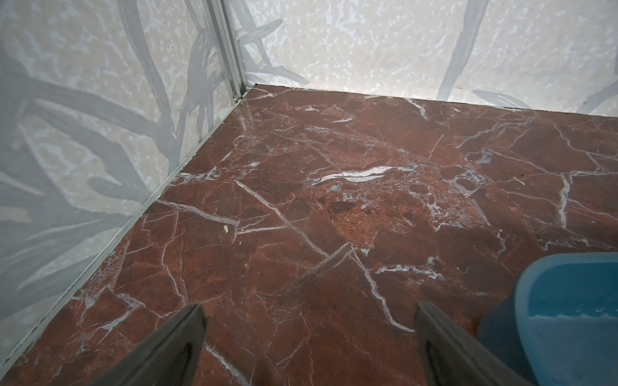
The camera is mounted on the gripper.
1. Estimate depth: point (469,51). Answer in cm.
33.0 centimeters
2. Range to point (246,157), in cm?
28.6 centimeters
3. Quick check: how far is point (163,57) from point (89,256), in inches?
10.1 inches
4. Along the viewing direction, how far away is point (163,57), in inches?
11.9 inches
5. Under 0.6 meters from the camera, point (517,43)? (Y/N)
Y
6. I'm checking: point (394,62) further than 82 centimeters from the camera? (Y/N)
N
